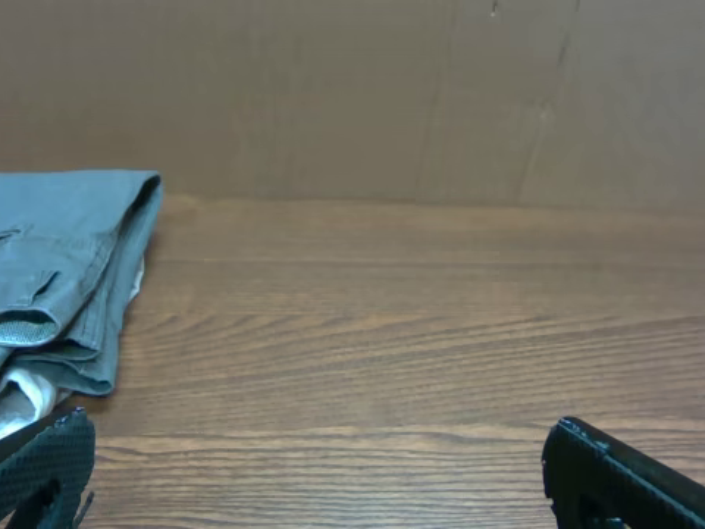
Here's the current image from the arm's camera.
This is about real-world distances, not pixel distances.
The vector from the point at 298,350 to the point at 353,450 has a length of 9.6 cm.
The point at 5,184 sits 36.8 cm from the camera.
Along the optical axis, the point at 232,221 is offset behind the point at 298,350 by 17.5 cm.
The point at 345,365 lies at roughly 35.6 cm from the camera.
